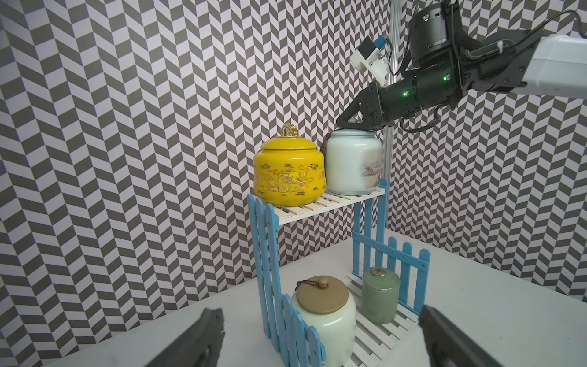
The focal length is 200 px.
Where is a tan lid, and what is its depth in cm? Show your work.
Pixel: (323, 296)
Endpoints: (296, 294), (348, 294)
Size in pixels = 348 - 296 = 52 px
Physical size: about 9.8 cm
Distance from the camera = focal length * physical size / size in pixels = 200 * 9.8 / 52 = 37.7 cm
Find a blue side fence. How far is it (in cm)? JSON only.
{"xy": [282, 325], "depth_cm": 36.3}
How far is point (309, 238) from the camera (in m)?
0.778
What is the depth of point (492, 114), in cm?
63.3
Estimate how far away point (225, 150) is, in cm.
55.0
